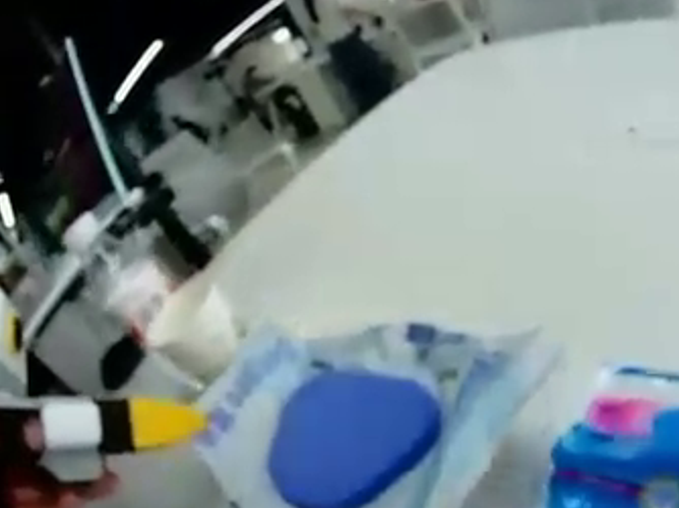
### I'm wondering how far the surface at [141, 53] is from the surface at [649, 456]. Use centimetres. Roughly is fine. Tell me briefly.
As the crow flies, the surface at [649, 456] to the surface at [141, 53] is 498 cm.

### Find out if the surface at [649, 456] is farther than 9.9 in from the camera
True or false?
false

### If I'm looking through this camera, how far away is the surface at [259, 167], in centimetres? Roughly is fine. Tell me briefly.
The estimated depth of the surface at [259, 167] from the camera is 191 cm.

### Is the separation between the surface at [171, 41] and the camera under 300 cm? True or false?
false

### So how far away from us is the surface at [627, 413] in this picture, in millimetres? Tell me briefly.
Seen from the camera, the surface at [627, 413] lies at a depth of 147 mm.

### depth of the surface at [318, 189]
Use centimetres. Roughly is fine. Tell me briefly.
From where the picture was taken, the surface at [318, 189] is about 59 cm away.

